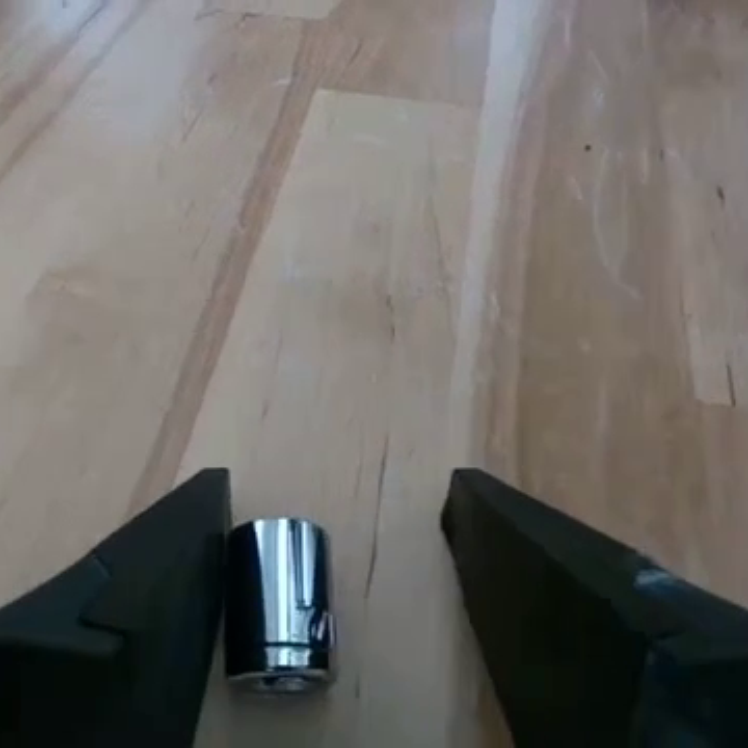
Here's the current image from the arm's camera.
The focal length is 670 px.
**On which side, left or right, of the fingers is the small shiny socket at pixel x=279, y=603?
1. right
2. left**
2

